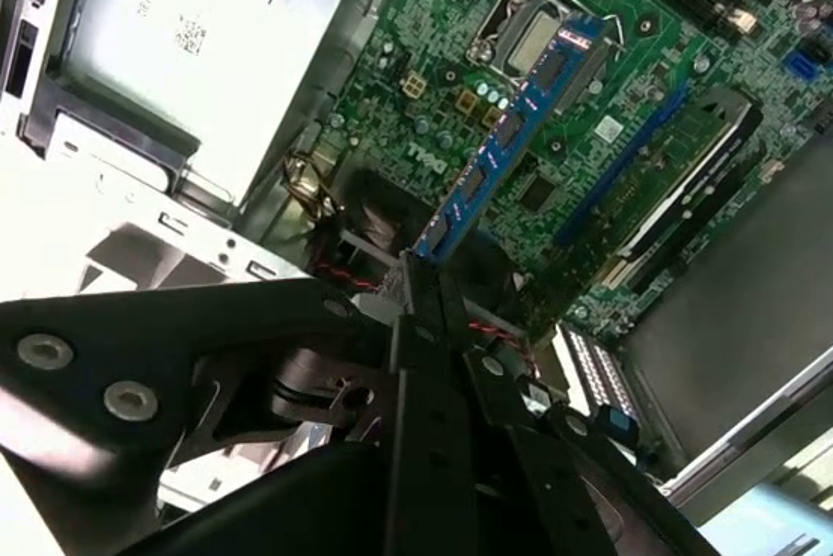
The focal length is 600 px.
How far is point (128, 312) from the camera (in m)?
0.086
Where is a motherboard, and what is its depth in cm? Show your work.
Position in the image: (710, 79)
Edges: (338, 158), (788, 158)
Size in the image = 788 − 338 = 450 px
Actual size ≈ 26.3 cm
Distance from the camera = focal length × actual size ÷ size in the image = 600 × 26.3 ÷ 450 = 35.1 cm
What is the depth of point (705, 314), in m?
0.350
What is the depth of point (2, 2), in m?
0.193
